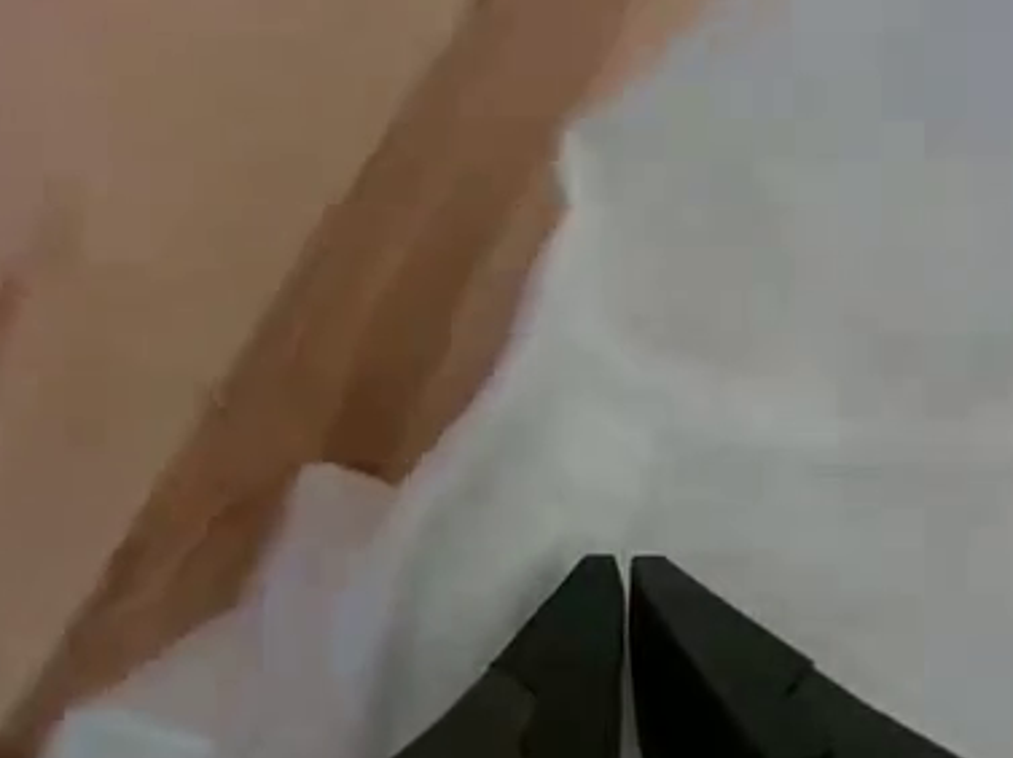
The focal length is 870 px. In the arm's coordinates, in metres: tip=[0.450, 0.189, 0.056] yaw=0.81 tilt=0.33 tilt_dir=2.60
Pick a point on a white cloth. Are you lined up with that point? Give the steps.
White cloth: at (807, 458)
Where the gripper would land: (622, 551)
Offset right in the picture ≈ 0.029 m
Offset up in the picture ≈ 0.016 m
Picture right, in the arm's axes = (cos(yaw), sin(yaw)) = (cos(0.81), sin(0.81)) = (0.689, 0.724)
Picture up, in the arm's axes = (-sin(yaw), cos(yaw)) = (-0.724, 0.689)
Move = offset right × picture right + offset up × picture up = 0.029 × (0.689, 0.724) + 0.016 × (-0.724, 0.689) = (0.008, 0.032) m
Goal = tip + move = (0.450, 0.189) + (0.008, 0.032) = (0.458, 0.221) m
Distance to move = √(0.008² + 0.032²) = 0.033 m
Lined up (within 0.02 m)? 0.033 ≥ 0.02, so no
